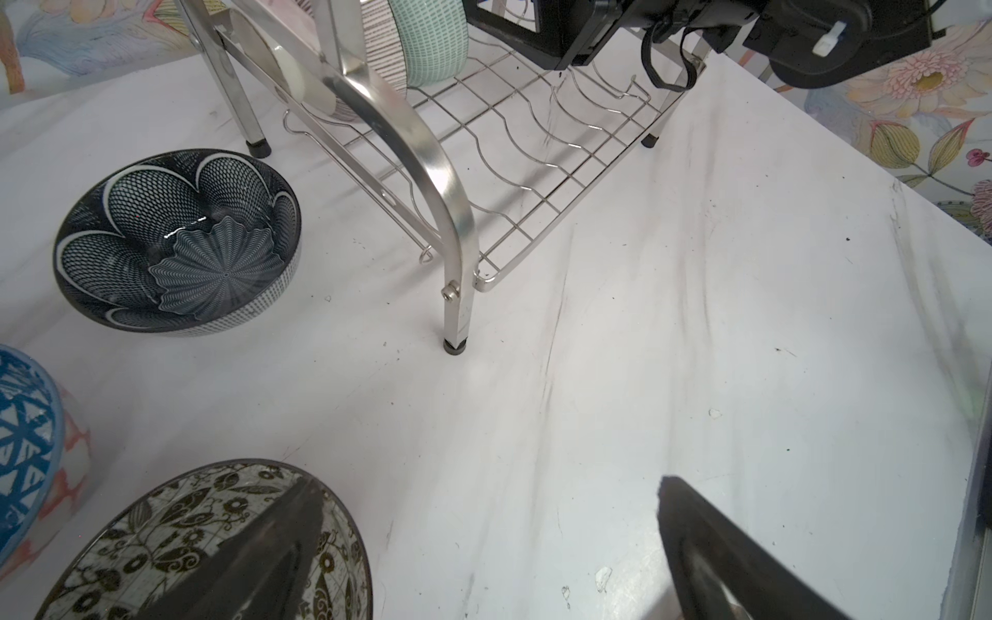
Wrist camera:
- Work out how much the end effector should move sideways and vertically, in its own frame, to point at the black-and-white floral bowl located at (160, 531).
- 14.4 cm left, 6.6 cm down
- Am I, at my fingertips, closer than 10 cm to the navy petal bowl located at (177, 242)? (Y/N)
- N
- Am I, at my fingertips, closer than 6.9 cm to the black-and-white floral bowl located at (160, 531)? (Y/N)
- N
